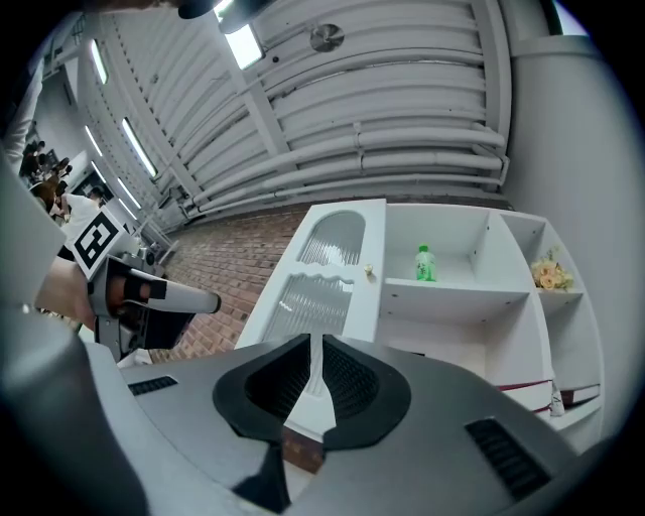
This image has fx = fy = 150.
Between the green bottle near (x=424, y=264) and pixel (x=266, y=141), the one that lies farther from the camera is pixel (x=266, y=141).
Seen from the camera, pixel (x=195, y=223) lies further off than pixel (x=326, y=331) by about 2.145 meters.
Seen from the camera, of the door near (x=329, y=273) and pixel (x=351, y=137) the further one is pixel (x=351, y=137).
